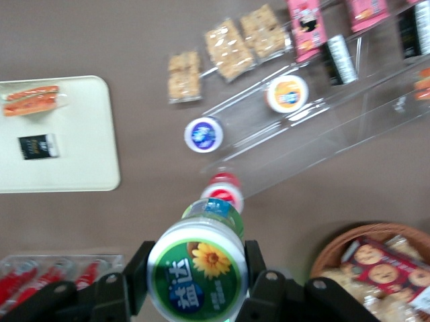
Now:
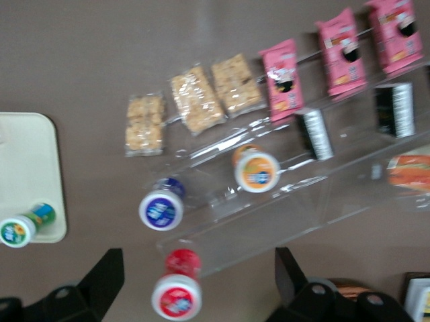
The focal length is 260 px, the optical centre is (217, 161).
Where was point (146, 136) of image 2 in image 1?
[185, 84]
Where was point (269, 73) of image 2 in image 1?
[293, 15]
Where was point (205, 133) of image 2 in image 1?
[237, 81]
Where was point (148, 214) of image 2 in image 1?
[192, 138]
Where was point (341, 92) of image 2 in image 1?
[365, 28]
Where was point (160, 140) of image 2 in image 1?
[198, 87]
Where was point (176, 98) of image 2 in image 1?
[210, 50]
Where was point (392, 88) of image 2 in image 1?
[414, 6]
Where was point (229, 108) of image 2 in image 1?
[258, 52]
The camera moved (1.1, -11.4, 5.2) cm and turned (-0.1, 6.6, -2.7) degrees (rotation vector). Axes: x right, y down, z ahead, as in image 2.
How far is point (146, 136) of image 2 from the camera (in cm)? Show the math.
Match in image 1: (185, 84)
Lens distortion: small
With the camera's turn undone = (185, 84) rotated by (0.1, -6.6, 2.7) degrees = (158, 80)
Shift in y = 80 - 136 = -56 px
Pixels from centre = 80 - 161 = -81 px
Depth = (focal length * move down - pixels from centre * move ahead) / shift = (260 * (-11.4) - (-81) * 5.2) / (-56) = (-2964 - (-421.2)) / (-56) = -2542.8 / (-56) = 45.4 cm
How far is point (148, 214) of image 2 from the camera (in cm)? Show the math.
Match in image 1: (192, 138)
Lens distortion: small
With the camera's turn undone = (192, 138) rotated by (0.1, -6.6, 2.7) degrees = (162, 135)
Shift in y = 135 - 214 = -79 px
Pixels from centre = 135 - 161 = -26 px
Depth = (focal length * move down - pixels from centre * move ahead) / shift = (260 * (-11.4) - (-26) * 5.2) / (-79) = (-2964 - (-135.2)) / (-79) = -2828.8 / (-79) = 35.8 cm
